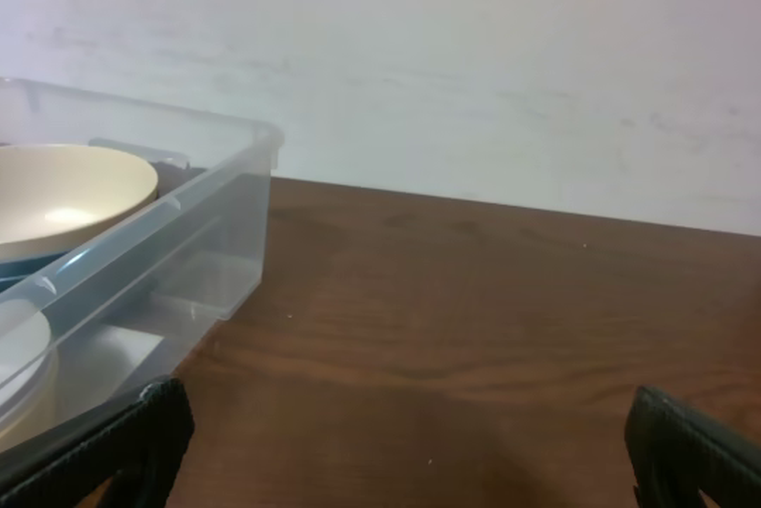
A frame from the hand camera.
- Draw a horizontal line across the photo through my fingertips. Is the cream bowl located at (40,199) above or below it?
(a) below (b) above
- (b)
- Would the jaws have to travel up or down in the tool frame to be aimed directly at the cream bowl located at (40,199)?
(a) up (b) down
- (b)
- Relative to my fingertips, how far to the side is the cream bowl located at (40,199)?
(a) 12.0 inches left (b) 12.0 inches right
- (a)
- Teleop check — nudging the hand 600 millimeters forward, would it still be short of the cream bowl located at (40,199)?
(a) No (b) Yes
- (a)
